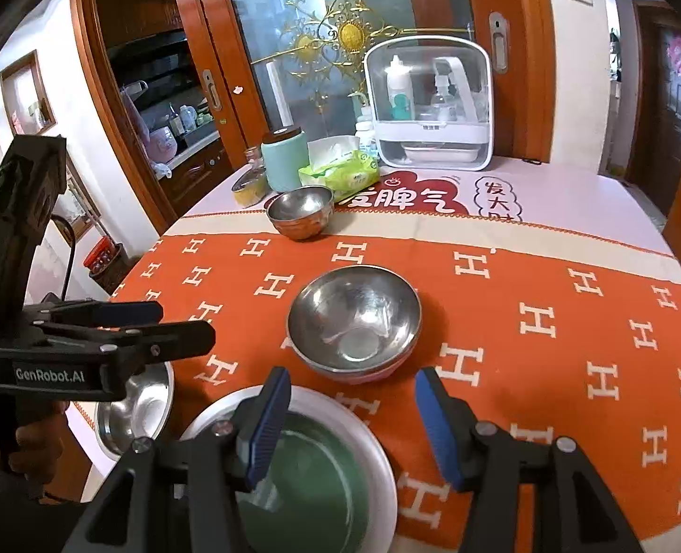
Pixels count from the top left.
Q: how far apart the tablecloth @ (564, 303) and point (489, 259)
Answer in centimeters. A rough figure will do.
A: 12cm.
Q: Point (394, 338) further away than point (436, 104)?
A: No.
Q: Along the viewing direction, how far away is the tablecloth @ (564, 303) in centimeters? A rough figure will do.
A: 28cm.
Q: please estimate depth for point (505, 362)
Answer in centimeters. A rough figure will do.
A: 25cm.
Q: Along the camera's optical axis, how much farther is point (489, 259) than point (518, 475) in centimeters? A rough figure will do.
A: 31cm.
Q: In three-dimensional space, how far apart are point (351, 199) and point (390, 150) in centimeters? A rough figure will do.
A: 17cm.
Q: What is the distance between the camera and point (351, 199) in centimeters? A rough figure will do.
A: 54cm.
